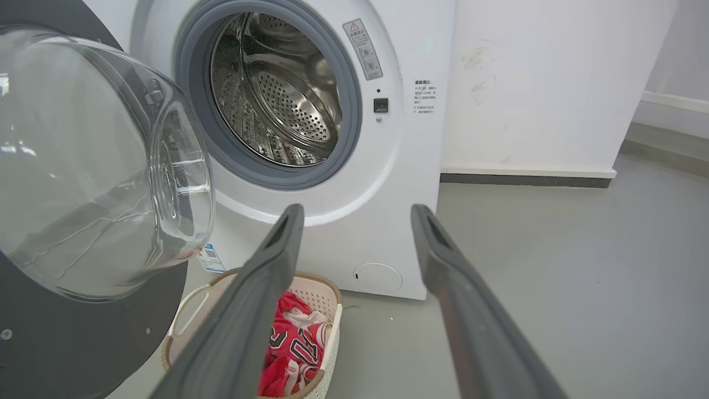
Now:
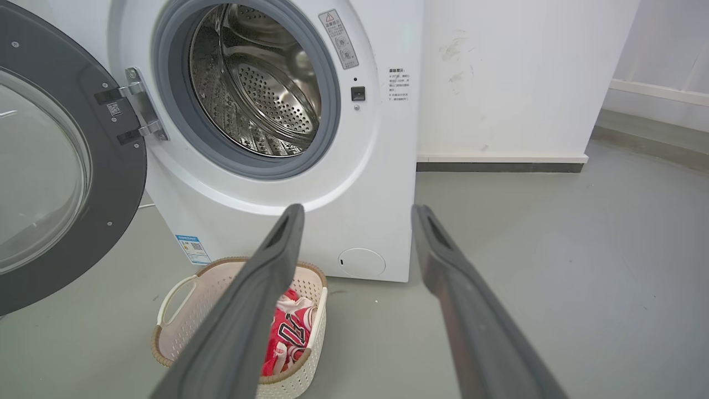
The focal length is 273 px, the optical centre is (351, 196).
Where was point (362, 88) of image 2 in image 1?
[385, 100]
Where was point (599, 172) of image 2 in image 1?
[627, 187]
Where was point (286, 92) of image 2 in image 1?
[304, 100]
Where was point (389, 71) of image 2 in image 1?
[414, 82]
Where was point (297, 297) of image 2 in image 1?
[310, 311]
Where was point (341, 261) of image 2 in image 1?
[356, 276]
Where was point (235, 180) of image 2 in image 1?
[251, 189]
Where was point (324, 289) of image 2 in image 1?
[339, 306]
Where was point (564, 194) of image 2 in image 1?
[591, 211]
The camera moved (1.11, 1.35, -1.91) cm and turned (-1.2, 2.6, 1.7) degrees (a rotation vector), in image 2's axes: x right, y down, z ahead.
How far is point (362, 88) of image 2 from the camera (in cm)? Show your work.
In image 1: (385, 100)
Lens distortion: small
With the camera's turn undone = (385, 100) rotated by (1.2, -2.6, -1.7) degrees = (370, 93)
Disparity in x = 370 - 362 = 8 px, too small to triangulate
Depth by eye ≈ 43.4 cm
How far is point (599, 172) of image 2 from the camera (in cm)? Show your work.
In image 1: (627, 187)
Lens distortion: too large to triangulate
Depth by eye ≈ 103.4 cm
